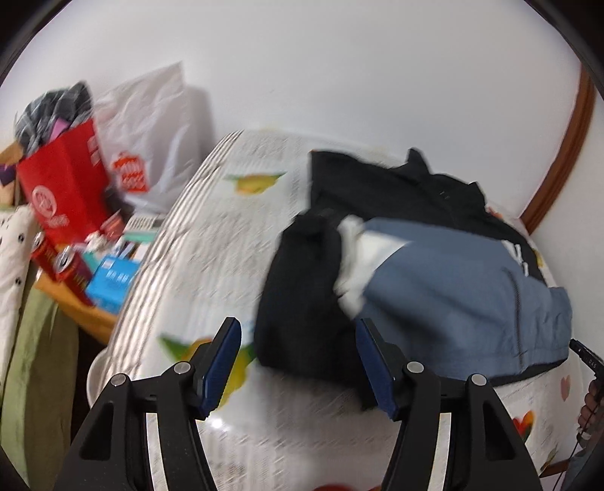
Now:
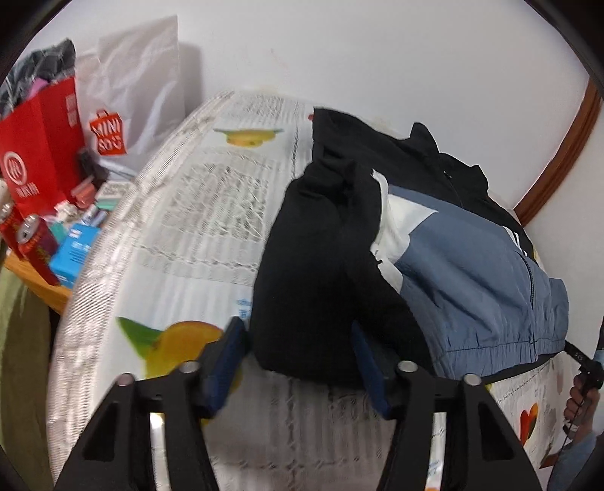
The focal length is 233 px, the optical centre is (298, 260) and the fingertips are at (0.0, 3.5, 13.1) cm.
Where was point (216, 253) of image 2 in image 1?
[230, 286]
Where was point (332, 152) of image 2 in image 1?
[326, 192]
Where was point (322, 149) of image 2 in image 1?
[317, 191]
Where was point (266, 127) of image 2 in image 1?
[270, 171]
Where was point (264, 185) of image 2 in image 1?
[268, 228]
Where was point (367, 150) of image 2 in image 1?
[360, 185]
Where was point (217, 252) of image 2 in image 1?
[231, 286]
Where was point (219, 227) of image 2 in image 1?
[232, 266]
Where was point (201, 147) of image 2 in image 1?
[215, 195]
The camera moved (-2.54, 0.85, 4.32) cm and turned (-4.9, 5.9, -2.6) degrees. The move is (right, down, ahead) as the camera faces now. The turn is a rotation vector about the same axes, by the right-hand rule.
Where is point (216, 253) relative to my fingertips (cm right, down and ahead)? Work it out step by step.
Same point in image 1: (230, 286)
Lens distortion: small
With the camera's turn undone = (230, 286) rotated by (4.9, -5.9, 2.6) degrees = (203, 263)
Parallax in x = 203 - 216 = -13 px
Pixels from centre = 203 - 298 = -95 px
Depth = (focal length * move right - pixels from centre * move ahead) / parallax = (233 * (-2.54) - (-95) * 4.32) / (-13) = (-591.82 - (-410.4)) / (-13) = -181.42 / (-13) = 14.0 cm
Right of the camera ~ -5.2 cm
Down from the camera ~ -0.5 cm
From the fingertips = (right, down, depth) - fingertips = (-5.2, -0.5, 14.0) - (0.0, 3.5, 13.1) = (-5.2, -4.0, 0.9) cm
Is that point where the fingertips would close? no
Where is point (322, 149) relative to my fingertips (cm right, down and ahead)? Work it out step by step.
Same point in image 1: (317, 191)
Lens distortion: small
With the camera's turn undone = (317, 191) rotated by (4.9, -5.9, 2.6) degrees = (297, 169)
Parallax in x = 297 - 322 = -25 px
Pixels from centre = 297 - 298 = -1 px
Depth = (focal length * move right - pixels from centre * move ahead) / parallax = (233 * (-2.54) - (-1) * 4.32) / (-25) = (-591.82 - (-4.32)) / (-25) = -587.5 / (-25) = 23.5 cm
Right of the camera ~ 2.6 cm
Down from the camera ~ -12.2 cm
From the fingertips = (right, down, depth) - fingertips = (2.6, -12.2, 23.5) - (0.0, 3.5, 13.1) = (2.6, -15.7, 10.4) cm
Is that point where the fingertips would close? no
